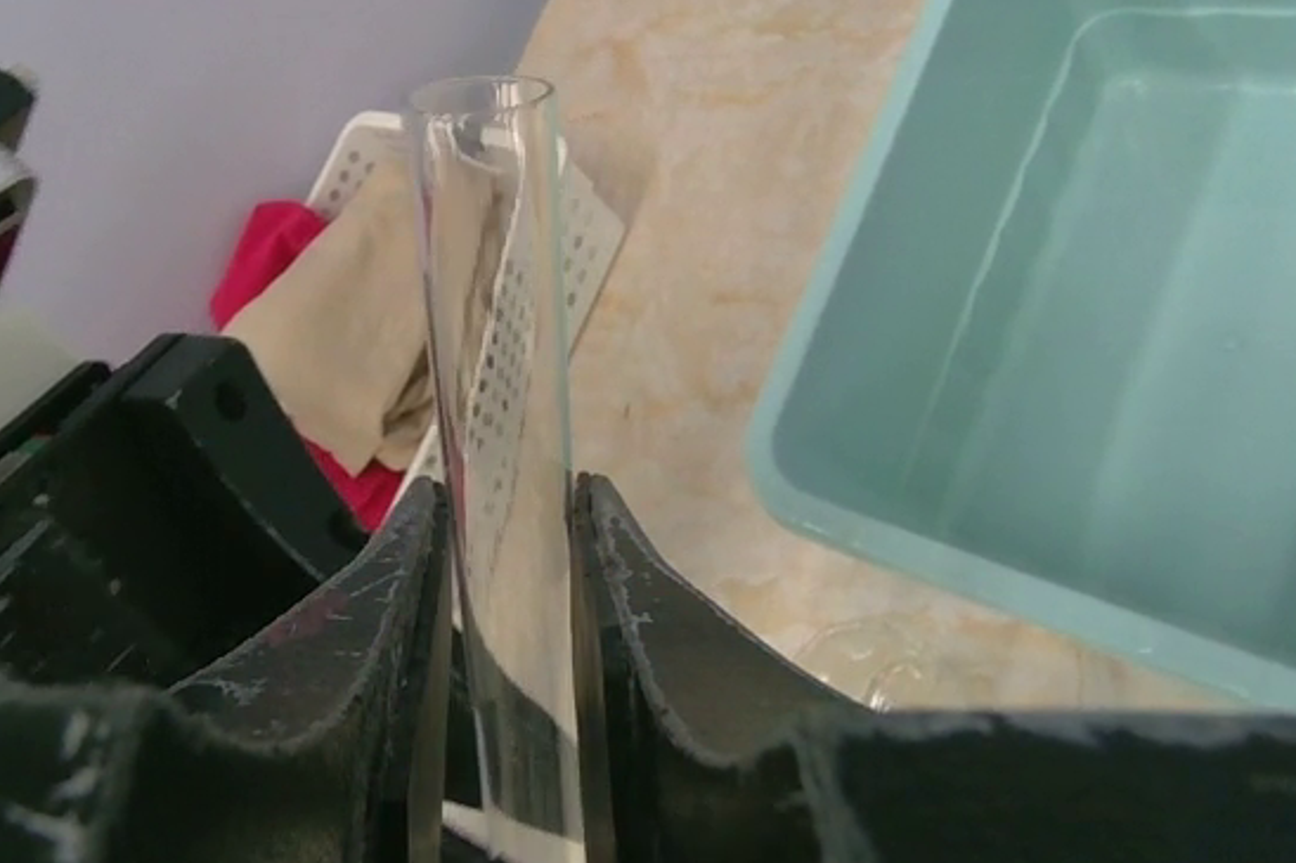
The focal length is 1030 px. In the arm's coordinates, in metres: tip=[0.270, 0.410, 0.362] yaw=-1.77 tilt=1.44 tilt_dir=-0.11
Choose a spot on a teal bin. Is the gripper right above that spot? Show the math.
Teal bin: pixel (1155, 398)
Going straight down, the gripper lands at: (1042, 789)
Gap right in the picture ≈ 0.080 m
Gap up in the picture ≈ 0.142 m
Picture right, in the arm's axes = (cos(yaw), sin(yaw)) = (cos(-1.77), sin(-1.77)) = (-0.198, -0.980)
Picture up, in the arm's axes = (-sin(yaw), cos(yaw)) = (0.980, -0.198)
Move = gap right × picture right + gap up × picture up = 0.080 × (-0.198, -0.980) + 0.142 × (0.980, -0.198) = (0.123, -0.107) m
Target = tip + move = (0.270, 0.410) + (0.123, -0.107) = (0.393, 0.303) m
Length of the move = √(0.123² + (-0.107)²) = 0.163 m
Lined up (within 0.02 m)? 0.163 ≥ 0.02, so no
